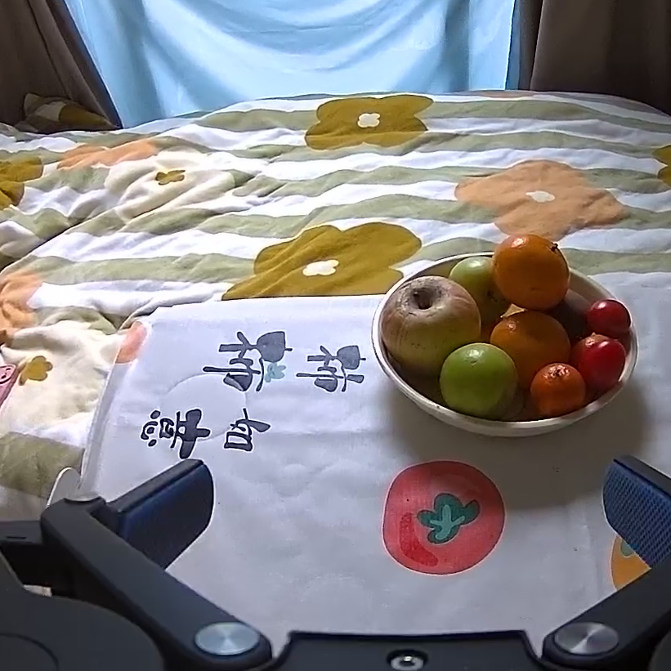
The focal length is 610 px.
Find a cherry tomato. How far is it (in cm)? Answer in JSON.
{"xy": [601, 358], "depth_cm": 40.9}
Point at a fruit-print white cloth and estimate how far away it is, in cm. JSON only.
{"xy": [292, 550], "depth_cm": 35.7}
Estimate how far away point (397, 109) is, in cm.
132.5
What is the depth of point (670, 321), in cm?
51.1
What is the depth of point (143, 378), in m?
0.473
